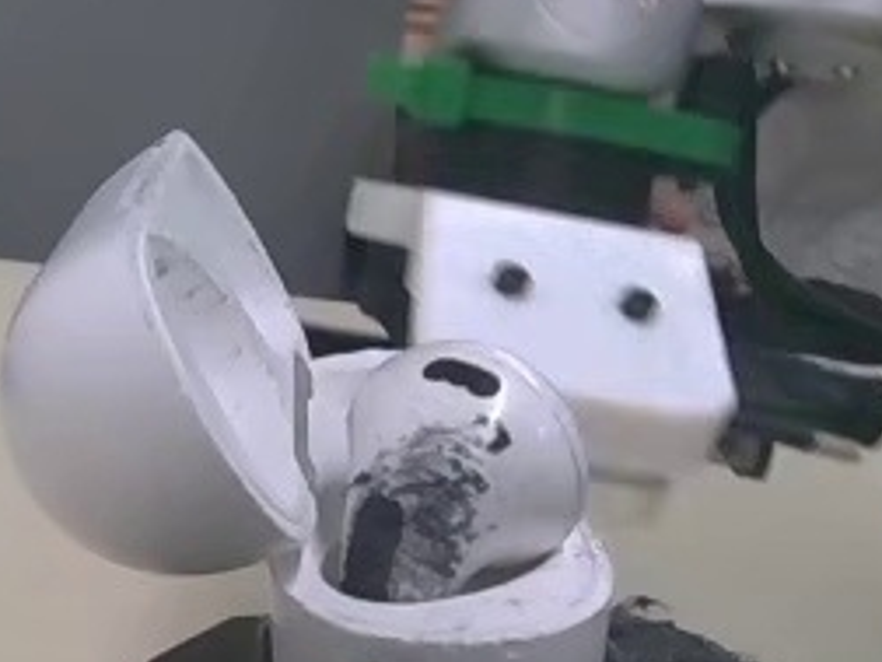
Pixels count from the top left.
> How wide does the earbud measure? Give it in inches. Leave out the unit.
0.5
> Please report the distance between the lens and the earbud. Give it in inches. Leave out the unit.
3.2
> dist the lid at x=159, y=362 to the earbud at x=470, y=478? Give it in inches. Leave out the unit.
0.8
